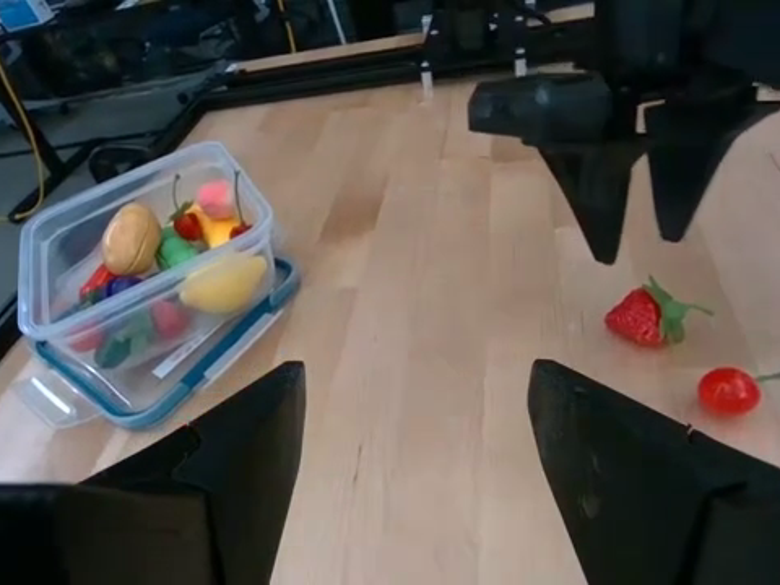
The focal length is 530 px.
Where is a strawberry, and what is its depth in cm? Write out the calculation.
Pixel: (645, 317)
Edge pixels: (633, 291), (679, 342)
Size in pixels = √((679 - 633)² + (342 - 291)²) = 69 px
Actual size ≈ 3.8 cm
Depth = focal length × actual size / size in pixels = 530 × 3.8 / 69 = 29.2 cm
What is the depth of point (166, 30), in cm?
298.7
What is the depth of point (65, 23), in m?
1.86
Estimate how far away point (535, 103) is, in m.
0.21
